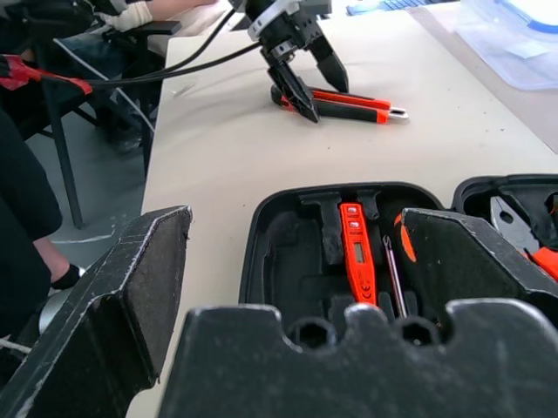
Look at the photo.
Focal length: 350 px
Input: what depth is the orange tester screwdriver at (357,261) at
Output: The depth is 230 mm.
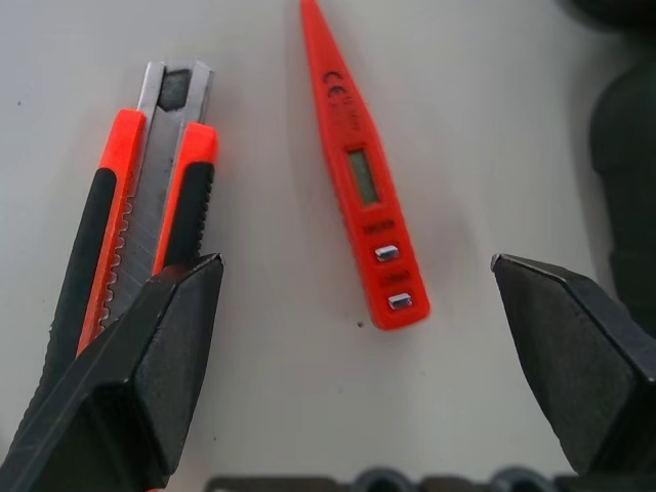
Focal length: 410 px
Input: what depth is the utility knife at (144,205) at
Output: The depth is 117 mm.
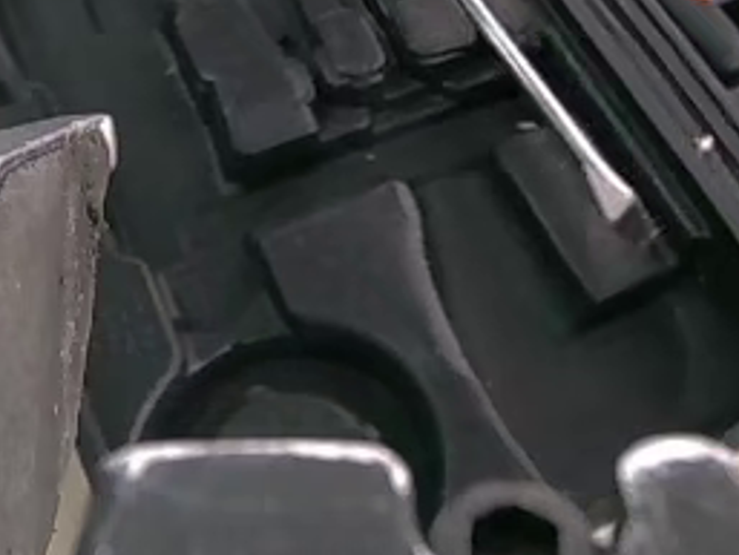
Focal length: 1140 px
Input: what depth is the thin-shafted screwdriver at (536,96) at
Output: The depth is 258 mm.
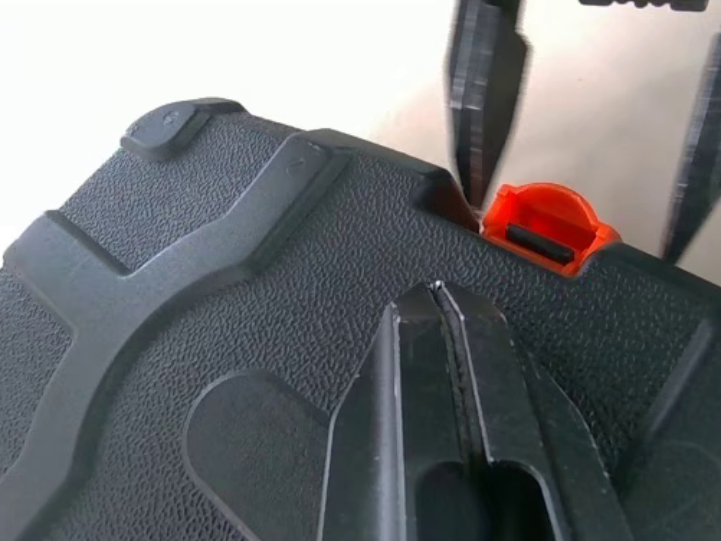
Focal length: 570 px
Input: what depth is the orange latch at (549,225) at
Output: The depth is 131 mm.
